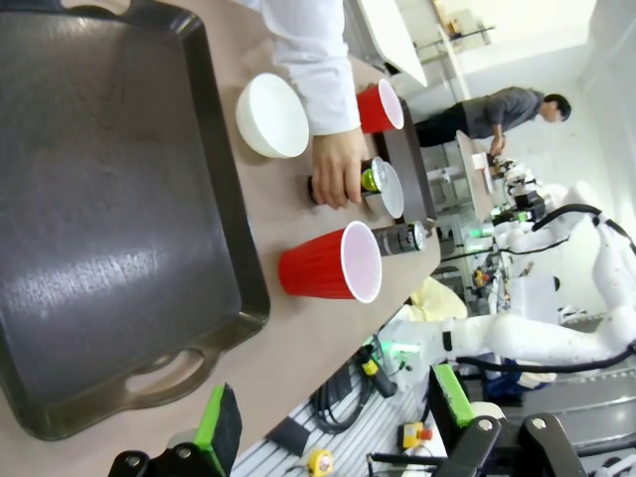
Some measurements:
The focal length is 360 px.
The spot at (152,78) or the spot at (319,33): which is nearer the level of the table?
the spot at (152,78)
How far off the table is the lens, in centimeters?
29.5cm
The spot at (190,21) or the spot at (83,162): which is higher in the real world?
the spot at (190,21)
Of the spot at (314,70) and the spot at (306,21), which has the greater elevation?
the spot at (306,21)
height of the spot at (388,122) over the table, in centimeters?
10.1cm
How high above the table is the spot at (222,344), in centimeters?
1.7cm
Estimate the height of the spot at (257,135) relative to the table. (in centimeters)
4.1cm
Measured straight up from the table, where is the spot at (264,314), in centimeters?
2.3cm
